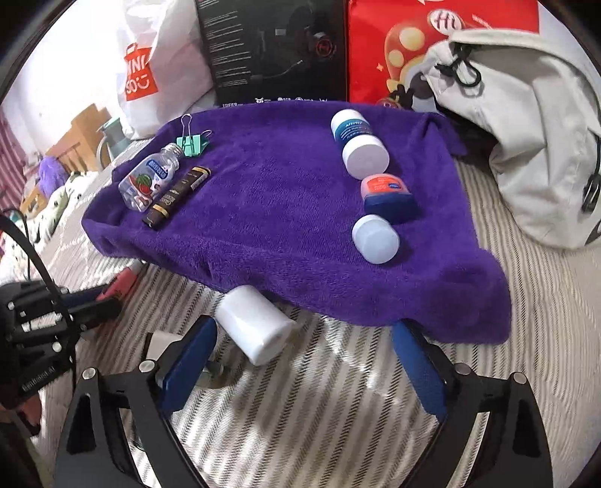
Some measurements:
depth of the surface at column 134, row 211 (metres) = 0.191
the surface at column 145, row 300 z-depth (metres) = 0.139
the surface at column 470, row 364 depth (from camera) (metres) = 0.096
